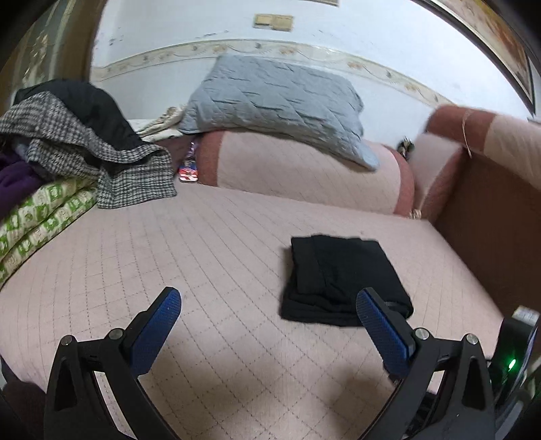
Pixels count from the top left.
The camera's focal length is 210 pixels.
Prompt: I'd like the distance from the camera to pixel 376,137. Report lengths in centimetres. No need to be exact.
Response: Looks like 80 centimetres.

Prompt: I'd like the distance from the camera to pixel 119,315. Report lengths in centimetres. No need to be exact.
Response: Looks like 21 centimetres.

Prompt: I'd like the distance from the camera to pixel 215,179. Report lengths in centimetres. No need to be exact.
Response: Looks like 66 centimetres.

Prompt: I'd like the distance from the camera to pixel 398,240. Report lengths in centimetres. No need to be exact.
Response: Looks like 49 centimetres.

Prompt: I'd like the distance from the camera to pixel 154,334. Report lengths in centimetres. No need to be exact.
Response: Looks like 7 centimetres.

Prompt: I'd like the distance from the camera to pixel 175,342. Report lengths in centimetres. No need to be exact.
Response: Looks like 20 centimetres.

